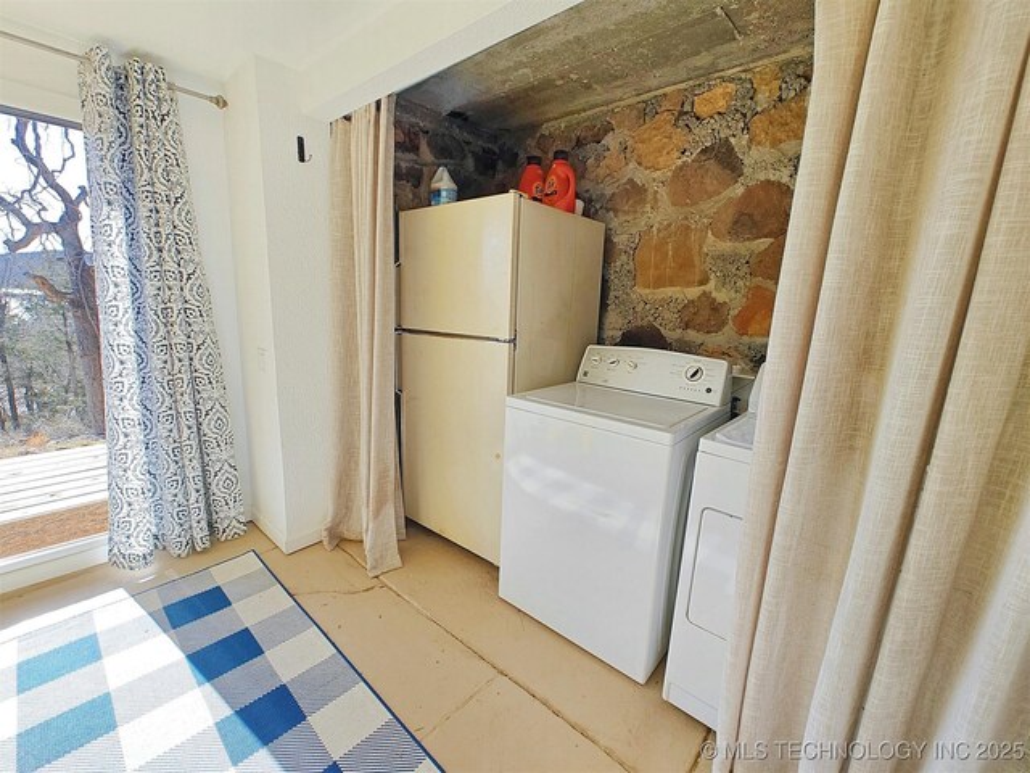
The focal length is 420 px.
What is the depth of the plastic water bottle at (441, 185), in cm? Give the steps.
Opposite edges: (443, 166), (443, 204)
Real size ≈ 18.7 cm
Apparent size = 204 − 166 = 38 px
Distance = focal length × real size ÷ apparent size = 420 × 18.7 ÷ 38 = 206.7 cm
